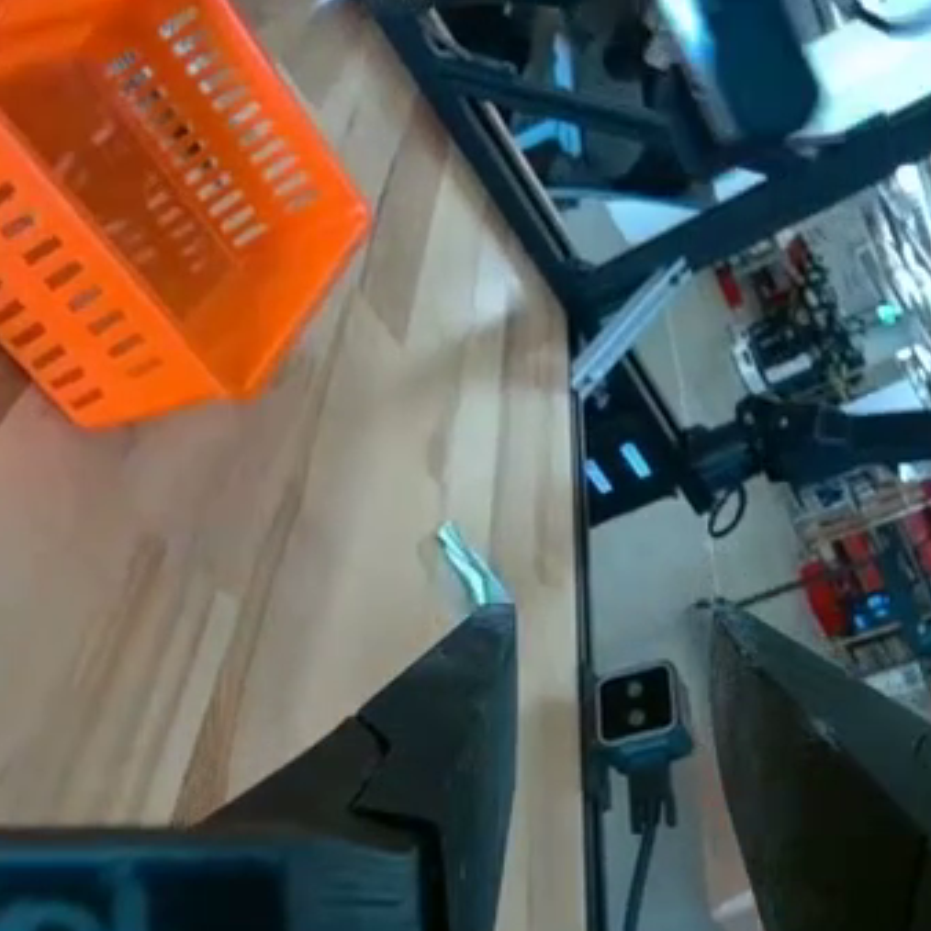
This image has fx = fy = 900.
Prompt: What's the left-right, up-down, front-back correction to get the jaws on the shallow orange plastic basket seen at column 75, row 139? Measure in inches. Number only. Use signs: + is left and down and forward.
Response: [+6.6, -2.7, +8.7]

